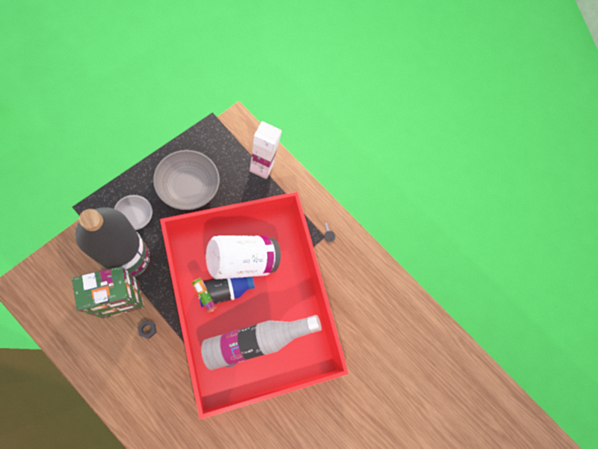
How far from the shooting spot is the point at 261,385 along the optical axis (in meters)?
0.918

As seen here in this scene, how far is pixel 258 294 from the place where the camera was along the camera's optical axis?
97.1cm

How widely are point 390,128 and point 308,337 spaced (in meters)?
1.372

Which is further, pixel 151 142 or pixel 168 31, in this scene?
pixel 168 31

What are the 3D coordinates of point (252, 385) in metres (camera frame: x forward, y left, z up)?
(0.916, 0.098, -0.336)

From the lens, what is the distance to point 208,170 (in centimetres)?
102.0

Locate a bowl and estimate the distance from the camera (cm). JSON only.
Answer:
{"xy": [135, 210], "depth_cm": 97.9}

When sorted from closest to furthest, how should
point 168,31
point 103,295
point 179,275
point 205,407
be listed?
1. point 103,295
2. point 205,407
3. point 179,275
4. point 168,31

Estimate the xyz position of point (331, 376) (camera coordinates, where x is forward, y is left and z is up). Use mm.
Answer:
(877, -65, -303)

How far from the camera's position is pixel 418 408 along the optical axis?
96.0 centimetres

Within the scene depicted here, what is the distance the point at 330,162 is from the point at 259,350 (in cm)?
127.2

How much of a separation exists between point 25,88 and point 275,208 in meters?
1.457

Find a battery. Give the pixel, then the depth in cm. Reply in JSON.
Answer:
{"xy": [203, 295], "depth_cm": 88.0}

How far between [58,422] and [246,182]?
2.681 ft

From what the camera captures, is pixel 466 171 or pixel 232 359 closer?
pixel 232 359

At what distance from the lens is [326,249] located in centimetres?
103.0

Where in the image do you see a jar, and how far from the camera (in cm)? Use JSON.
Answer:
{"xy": [242, 256], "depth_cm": 87.4}

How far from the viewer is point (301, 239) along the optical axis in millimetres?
1005

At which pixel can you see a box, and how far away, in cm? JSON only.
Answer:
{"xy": [264, 150], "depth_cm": 92.2}

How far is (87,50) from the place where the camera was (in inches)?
75.98

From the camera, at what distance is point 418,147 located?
2062mm
